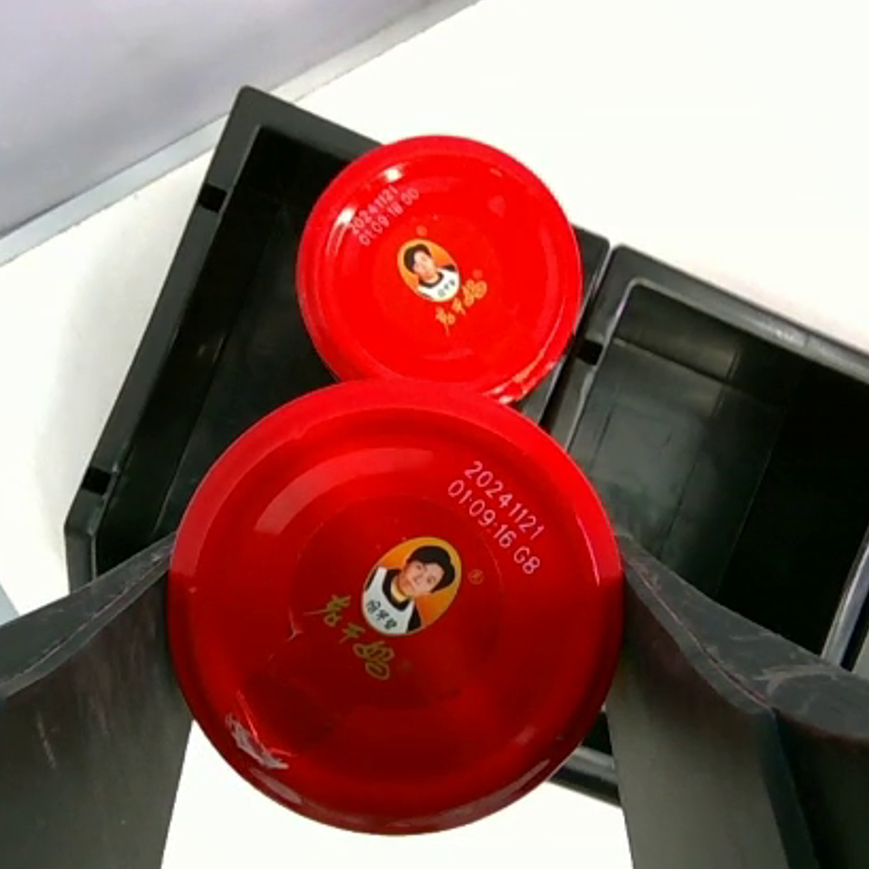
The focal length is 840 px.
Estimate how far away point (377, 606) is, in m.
0.121
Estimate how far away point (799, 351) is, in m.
0.260
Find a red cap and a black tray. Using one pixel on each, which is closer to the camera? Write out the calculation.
Red cap: at (398, 568), depth ≈ 12.1 cm
Black tray: at (753, 449), depth ≈ 33.4 cm
Compare the depths: 12.1 < 33.4
Closer to the camera: red cap
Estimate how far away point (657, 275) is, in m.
0.251
